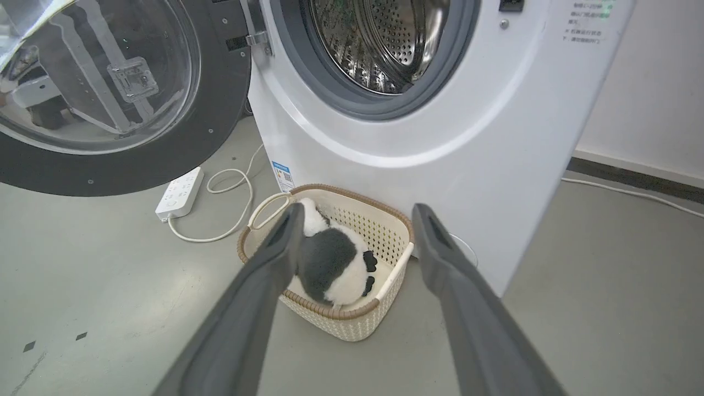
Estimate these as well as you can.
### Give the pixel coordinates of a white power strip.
column 179, row 192

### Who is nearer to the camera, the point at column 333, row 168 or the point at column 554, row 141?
The point at column 554, row 141.

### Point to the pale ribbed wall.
I can't tell, because I don't see any pale ribbed wall.

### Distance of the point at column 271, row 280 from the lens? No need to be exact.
Roughly 0.08 m.

